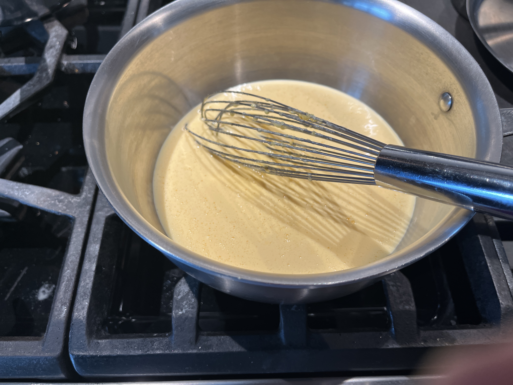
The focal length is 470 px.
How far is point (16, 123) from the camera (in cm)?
31.0
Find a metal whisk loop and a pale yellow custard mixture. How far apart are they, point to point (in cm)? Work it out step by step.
Metal whisk loop: pixel (283, 148), depth ~ 31.8 cm
Pale yellow custard mixture: pixel (276, 201), depth ~ 29.8 cm
Gap across the image ~ 3.6 cm
Depth gap = 31.8 - 29.8 = 2.0 cm
Straight-line distance = sqrt(gap across the image**2 + depth gap**2) = sqrt(3.6**2 + 2.0**2) = 4.1 cm
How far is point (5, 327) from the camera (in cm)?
25.1
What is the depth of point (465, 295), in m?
0.26
